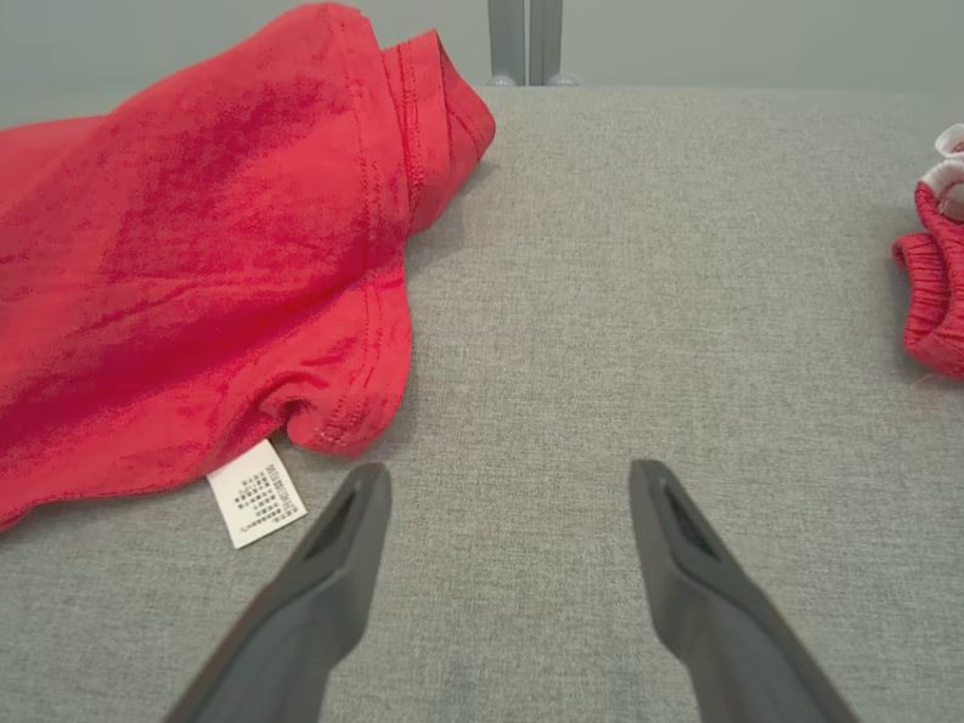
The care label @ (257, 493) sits 8.2 inches from the camera.
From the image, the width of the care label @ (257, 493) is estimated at 1.0 inches.
